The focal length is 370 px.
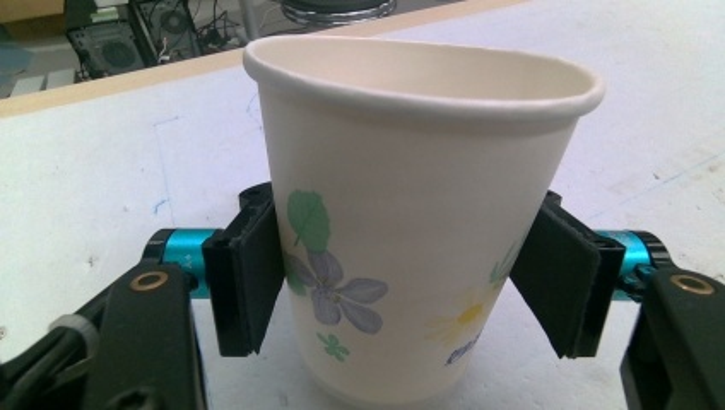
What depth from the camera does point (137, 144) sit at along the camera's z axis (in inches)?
7.65

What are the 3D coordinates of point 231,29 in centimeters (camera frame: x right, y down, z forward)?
(-57.2, -76.6, 162.7)

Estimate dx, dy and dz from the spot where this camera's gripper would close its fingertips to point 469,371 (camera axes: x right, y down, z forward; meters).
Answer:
(0.023, 0.045, 0.001)

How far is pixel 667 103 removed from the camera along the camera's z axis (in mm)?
216

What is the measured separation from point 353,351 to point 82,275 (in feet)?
0.389

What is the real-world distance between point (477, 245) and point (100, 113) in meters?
0.238

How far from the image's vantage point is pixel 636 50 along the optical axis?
264 millimetres

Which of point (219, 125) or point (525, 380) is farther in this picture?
point (219, 125)

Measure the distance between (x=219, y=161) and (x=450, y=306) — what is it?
5.82 inches

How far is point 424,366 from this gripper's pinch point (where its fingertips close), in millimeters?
43

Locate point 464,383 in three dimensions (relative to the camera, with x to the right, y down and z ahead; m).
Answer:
(0.031, 0.054, 0.111)

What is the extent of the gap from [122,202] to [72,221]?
2.0 centimetres

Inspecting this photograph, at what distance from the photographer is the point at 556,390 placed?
4.29 inches

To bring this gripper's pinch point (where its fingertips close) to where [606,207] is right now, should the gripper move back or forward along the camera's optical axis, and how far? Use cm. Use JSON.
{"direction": "forward", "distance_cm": 4.7}

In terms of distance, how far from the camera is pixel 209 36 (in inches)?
61.11

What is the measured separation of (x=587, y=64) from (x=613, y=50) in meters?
0.035

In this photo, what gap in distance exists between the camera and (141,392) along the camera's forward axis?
0.146 feet

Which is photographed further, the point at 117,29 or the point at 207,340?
the point at 117,29

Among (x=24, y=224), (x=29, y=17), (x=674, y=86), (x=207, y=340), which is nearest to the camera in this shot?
(x=207, y=340)

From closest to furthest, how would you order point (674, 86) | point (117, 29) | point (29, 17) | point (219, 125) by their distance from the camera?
point (219, 125) → point (674, 86) → point (117, 29) → point (29, 17)

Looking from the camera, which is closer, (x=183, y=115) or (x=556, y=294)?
(x=556, y=294)

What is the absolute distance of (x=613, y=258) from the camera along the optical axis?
6.7 cm

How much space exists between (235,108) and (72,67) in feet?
6.332

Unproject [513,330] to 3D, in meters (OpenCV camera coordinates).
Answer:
(0.050, 0.042, 0.122)

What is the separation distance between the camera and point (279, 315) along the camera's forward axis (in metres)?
0.115

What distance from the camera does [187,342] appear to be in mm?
52

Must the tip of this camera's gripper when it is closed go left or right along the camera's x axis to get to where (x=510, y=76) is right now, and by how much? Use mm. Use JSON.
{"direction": "right", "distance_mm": 22}
